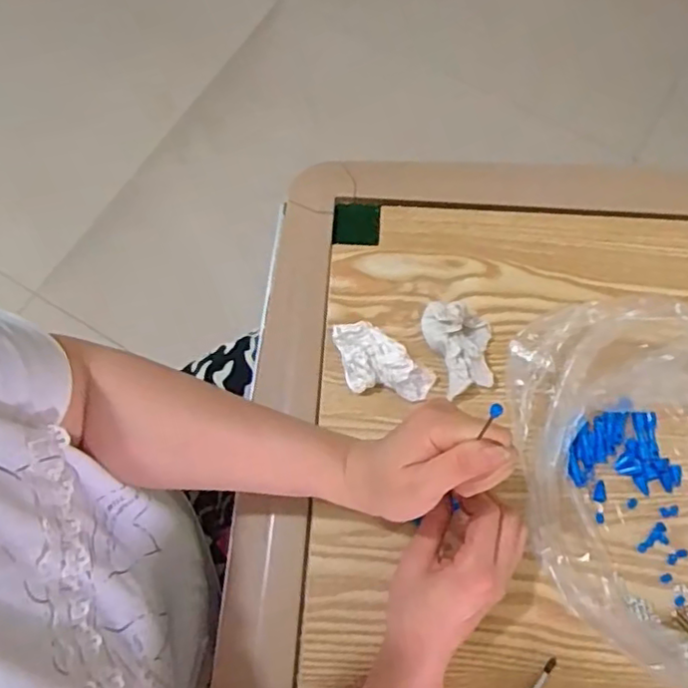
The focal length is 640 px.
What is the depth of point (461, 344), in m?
0.495
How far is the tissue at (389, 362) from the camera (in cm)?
51.1
